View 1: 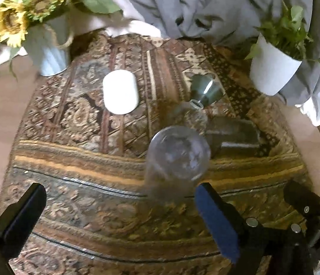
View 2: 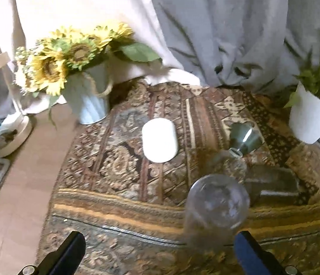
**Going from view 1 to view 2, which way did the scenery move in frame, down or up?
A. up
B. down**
B.

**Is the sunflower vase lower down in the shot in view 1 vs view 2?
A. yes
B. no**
B.

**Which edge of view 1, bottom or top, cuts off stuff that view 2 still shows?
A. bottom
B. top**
B.

